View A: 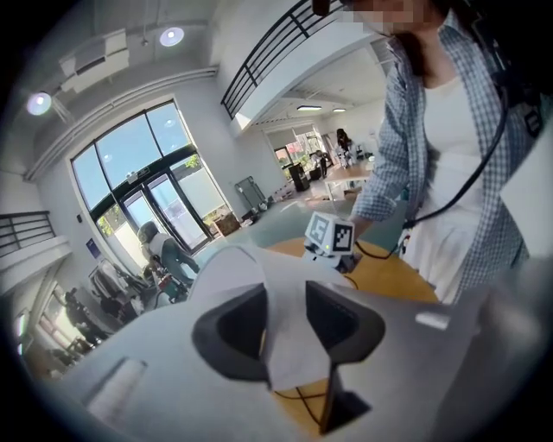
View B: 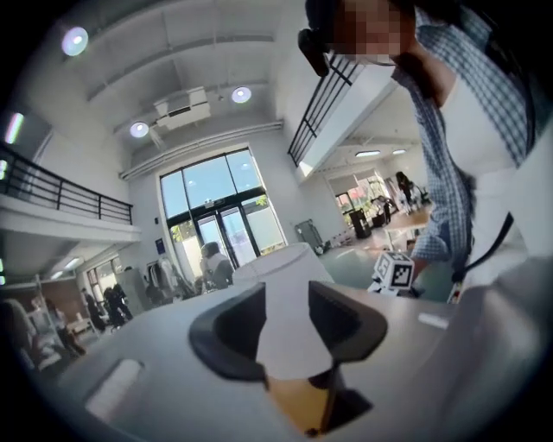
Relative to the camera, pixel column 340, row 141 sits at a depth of 2.19 m.
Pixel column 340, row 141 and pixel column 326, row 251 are 2.84 m apart.
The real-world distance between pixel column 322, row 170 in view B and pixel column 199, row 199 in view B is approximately 4.24 m.
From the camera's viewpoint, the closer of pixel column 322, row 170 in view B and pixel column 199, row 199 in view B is pixel column 199, row 199 in view B.
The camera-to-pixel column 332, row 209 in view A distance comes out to 2.26 m.
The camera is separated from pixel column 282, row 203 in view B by 3.96 m.
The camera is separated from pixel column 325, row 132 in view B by 2.26 m.
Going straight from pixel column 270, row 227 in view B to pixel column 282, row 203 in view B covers 0.85 m.
